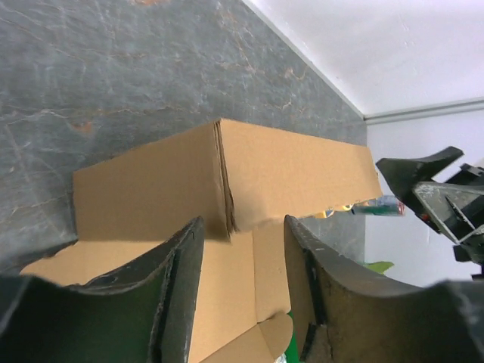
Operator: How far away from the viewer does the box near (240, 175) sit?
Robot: 16.1 cm or so.
